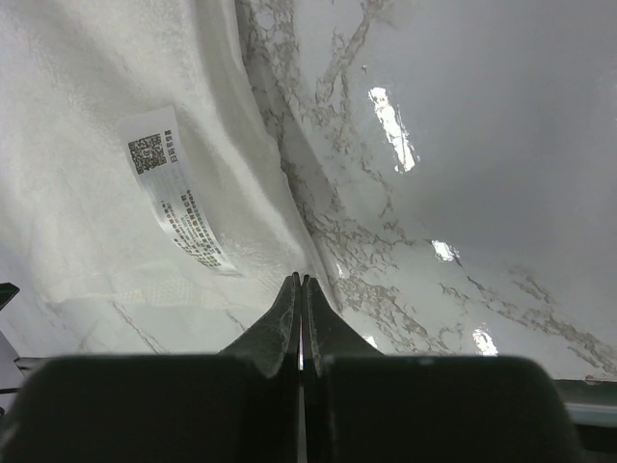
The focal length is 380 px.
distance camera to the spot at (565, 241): 12.4cm
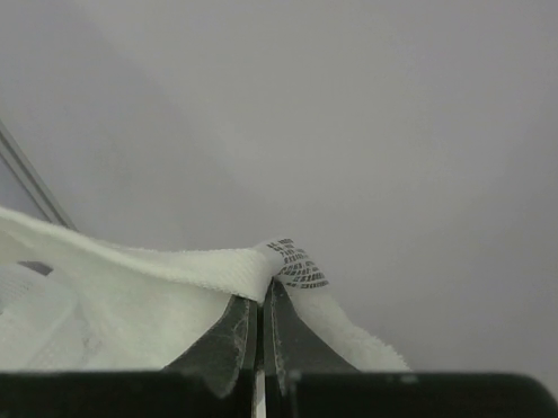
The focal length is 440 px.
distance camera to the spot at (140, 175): 54.4cm
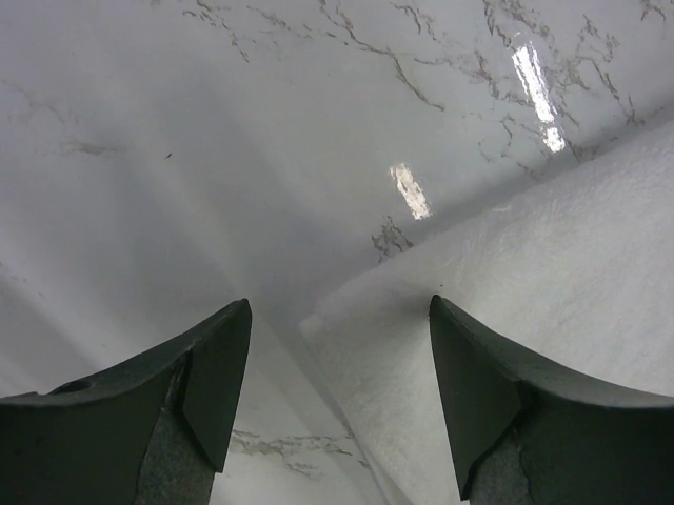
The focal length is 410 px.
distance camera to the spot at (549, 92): 16.2cm
